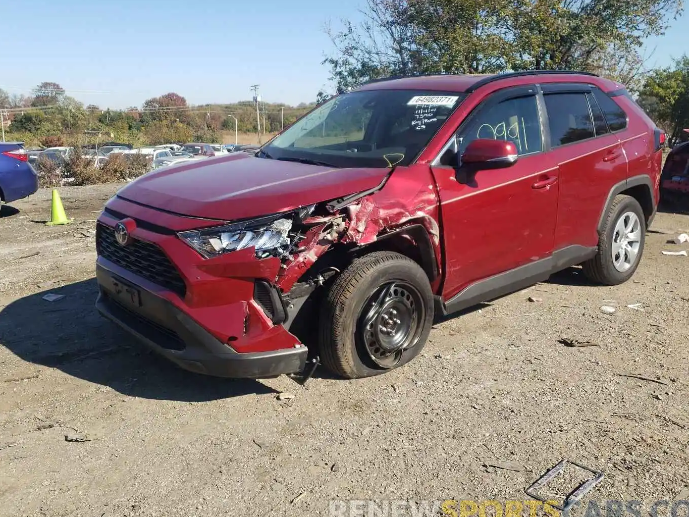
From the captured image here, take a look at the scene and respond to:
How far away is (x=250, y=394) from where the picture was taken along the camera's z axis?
375 centimetres

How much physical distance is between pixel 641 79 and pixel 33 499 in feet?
64.6

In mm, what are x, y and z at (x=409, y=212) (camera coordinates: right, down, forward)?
(399, -283, 3770)

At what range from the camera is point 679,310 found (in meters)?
5.22

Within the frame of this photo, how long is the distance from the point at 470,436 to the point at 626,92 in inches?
169

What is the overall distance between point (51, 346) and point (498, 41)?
39.5 ft

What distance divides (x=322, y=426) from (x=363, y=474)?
1.61 feet

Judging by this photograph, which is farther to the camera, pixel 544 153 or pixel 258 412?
pixel 544 153

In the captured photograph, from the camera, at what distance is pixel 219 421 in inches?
135

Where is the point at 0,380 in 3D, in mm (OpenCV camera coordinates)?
(-2215, 787, 3931)

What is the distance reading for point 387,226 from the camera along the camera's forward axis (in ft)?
12.1

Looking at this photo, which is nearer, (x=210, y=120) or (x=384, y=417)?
(x=384, y=417)

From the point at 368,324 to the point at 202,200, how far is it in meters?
1.22

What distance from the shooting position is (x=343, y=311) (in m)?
3.54

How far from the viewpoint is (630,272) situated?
5970 millimetres

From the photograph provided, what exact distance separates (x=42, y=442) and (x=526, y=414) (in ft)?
8.71

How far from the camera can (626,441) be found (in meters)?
3.23

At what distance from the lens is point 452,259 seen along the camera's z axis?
410cm

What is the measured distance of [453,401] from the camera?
366 cm

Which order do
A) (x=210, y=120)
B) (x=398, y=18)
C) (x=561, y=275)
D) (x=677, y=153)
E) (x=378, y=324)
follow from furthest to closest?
1. (x=210, y=120)
2. (x=398, y=18)
3. (x=677, y=153)
4. (x=561, y=275)
5. (x=378, y=324)

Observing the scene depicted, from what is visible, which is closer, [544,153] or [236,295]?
[236,295]

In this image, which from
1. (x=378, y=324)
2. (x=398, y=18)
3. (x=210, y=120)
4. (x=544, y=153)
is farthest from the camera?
(x=210, y=120)

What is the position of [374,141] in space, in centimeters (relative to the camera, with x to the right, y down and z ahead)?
(21, -84, 432)
